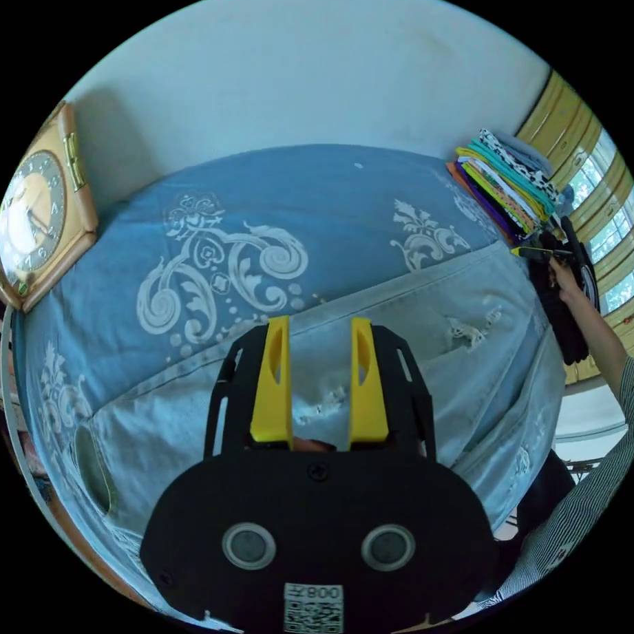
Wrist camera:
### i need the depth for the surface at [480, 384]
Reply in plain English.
The depth is 25.9 cm.

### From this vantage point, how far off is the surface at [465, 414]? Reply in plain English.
About 23.3 cm from the camera.

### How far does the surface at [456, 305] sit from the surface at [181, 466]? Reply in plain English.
That's roughly 52.1 cm.

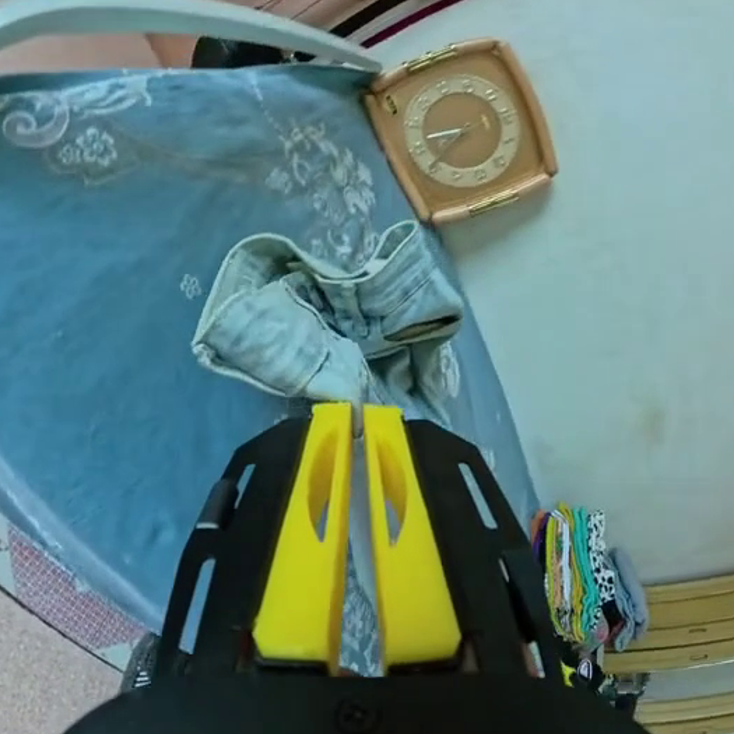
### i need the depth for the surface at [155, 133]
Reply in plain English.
The depth is 39.4 cm.

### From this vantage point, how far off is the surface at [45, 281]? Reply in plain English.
About 26.5 cm from the camera.

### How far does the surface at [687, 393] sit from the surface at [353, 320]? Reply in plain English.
That's roughly 136.6 cm.

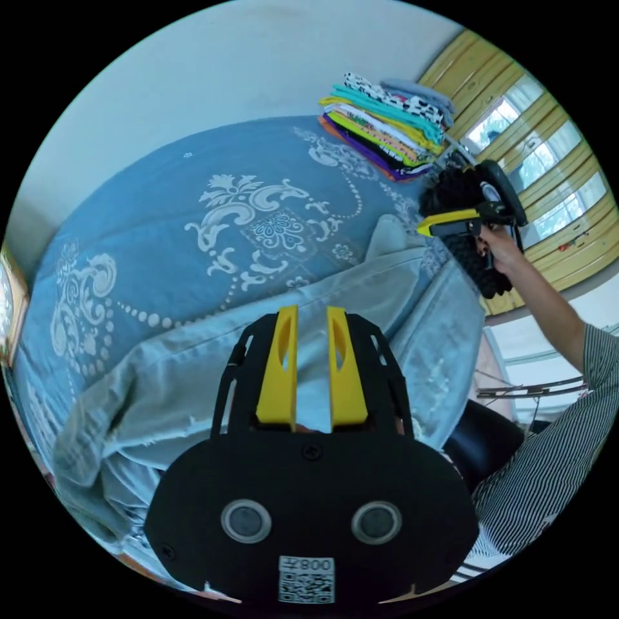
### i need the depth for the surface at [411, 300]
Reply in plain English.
The depth is 39.2 cm.

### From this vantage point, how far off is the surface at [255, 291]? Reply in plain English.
About 29.9 cm from the camera.

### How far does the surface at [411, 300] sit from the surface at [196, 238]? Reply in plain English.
That's roughly 48.0 cm.

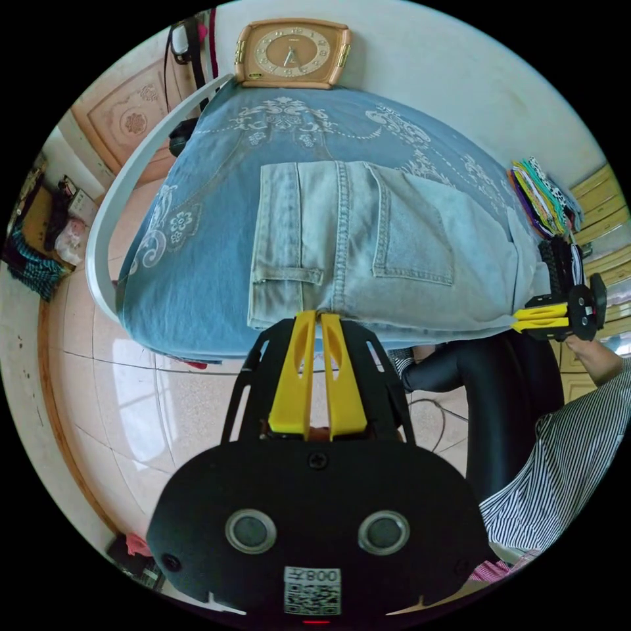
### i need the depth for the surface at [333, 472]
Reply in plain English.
The depth is 4.4 cm.

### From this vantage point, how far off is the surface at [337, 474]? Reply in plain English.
About 4.4 cm from the camera.

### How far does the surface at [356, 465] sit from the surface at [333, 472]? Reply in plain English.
That's roughly 0.7 cm.

